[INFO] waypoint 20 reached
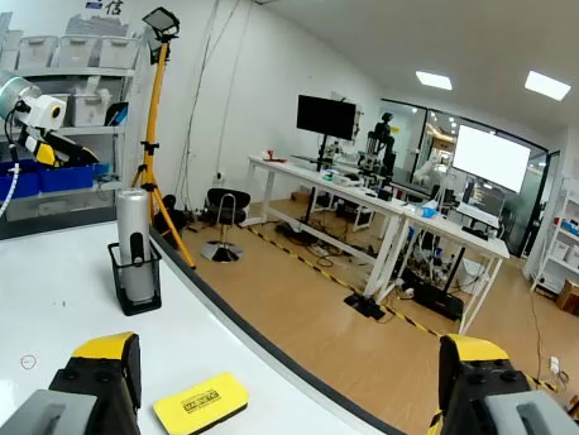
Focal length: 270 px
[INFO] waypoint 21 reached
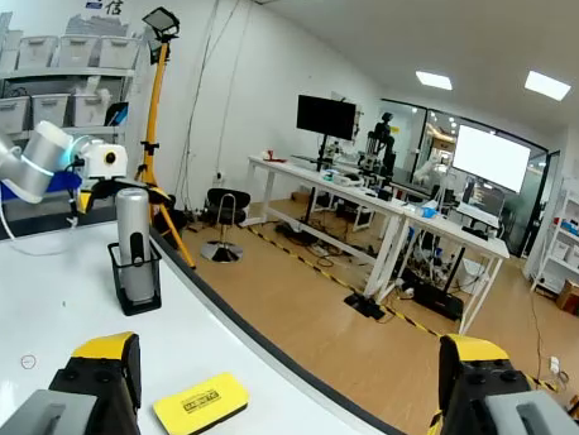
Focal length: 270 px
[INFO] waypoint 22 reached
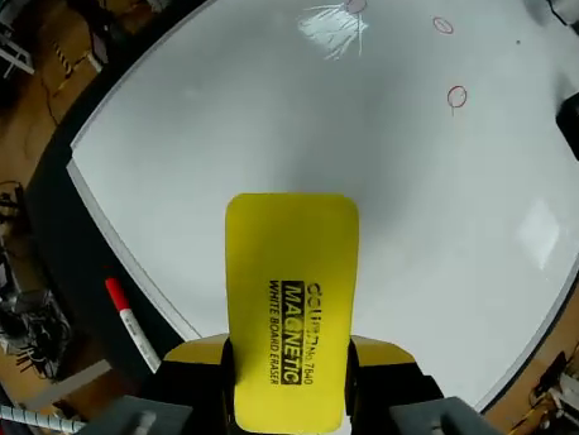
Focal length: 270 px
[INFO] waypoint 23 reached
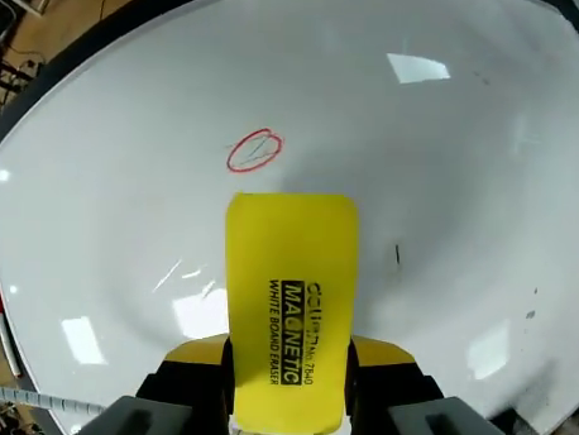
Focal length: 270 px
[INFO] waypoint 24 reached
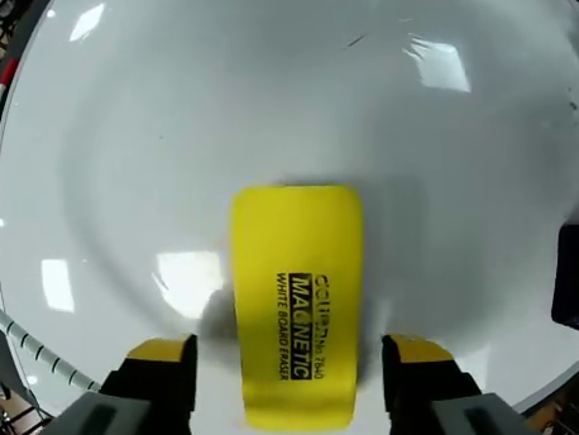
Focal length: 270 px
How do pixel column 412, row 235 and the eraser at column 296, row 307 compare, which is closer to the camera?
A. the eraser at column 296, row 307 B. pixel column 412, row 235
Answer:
A
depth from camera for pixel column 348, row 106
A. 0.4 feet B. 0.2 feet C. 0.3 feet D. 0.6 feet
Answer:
A
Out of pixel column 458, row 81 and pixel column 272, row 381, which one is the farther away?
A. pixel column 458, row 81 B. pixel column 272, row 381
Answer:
A
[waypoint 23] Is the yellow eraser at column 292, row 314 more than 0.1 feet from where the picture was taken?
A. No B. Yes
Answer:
B
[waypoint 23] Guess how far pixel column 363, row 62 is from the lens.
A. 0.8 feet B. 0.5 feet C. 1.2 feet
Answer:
B
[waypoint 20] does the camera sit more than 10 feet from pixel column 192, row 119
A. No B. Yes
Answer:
A
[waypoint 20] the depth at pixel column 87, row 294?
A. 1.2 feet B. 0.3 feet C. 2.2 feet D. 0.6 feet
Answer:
A
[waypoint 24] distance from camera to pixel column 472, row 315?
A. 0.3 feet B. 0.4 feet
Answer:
B
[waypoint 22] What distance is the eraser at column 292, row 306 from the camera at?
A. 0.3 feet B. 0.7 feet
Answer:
A
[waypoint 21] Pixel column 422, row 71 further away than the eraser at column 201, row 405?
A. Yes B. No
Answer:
A
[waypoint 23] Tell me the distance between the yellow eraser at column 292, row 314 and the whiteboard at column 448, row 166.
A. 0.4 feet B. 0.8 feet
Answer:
A
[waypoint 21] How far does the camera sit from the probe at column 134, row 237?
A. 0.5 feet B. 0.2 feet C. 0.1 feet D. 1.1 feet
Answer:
D
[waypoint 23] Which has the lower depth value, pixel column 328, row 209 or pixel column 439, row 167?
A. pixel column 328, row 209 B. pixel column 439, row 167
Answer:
A
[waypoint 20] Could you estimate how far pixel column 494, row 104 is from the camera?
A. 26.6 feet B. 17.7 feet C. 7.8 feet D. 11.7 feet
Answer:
D
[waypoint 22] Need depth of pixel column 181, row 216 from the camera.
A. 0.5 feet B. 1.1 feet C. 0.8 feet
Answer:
C
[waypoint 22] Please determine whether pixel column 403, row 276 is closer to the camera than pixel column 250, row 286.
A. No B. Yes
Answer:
A
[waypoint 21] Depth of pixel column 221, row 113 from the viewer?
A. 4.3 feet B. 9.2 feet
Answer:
B
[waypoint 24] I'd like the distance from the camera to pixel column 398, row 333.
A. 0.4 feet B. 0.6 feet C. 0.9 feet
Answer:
A
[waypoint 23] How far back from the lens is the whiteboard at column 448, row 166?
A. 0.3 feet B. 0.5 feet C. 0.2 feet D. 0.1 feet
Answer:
B
